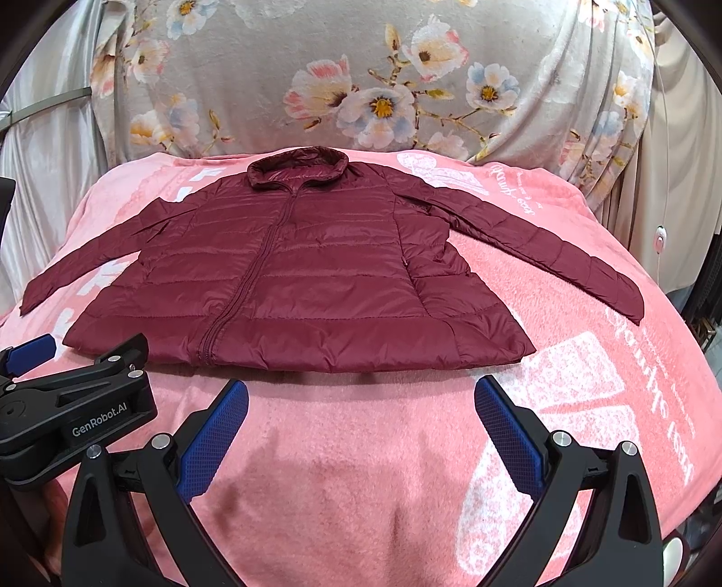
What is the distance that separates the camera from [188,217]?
0.429 m

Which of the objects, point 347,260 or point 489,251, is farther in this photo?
point 489,251

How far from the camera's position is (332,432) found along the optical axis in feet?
0.599

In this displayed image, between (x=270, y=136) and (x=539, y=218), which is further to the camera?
(x=270, y=136)

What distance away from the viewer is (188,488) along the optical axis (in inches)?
2.13

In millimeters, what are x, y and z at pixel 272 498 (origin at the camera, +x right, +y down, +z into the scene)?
(-58, 126, 142)

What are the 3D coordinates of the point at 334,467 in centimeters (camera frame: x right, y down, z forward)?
(-1.9, 10.9, 16.3)

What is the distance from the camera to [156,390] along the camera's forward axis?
0.629ft

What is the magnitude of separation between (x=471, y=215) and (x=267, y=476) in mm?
461

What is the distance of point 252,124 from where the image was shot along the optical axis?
24.00 inches

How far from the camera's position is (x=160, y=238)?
37.8cm

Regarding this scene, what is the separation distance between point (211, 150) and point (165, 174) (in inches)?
6.25

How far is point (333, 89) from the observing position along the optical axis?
549 millimetres

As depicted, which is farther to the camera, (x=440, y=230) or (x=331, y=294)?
(x=440, y=230)

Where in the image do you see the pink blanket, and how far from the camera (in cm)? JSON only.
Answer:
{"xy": [565, 407], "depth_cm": 18.8}

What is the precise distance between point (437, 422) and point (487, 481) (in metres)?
0.060

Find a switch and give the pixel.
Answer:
[660, 239]

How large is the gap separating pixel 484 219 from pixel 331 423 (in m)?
0.409

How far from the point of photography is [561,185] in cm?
63.6
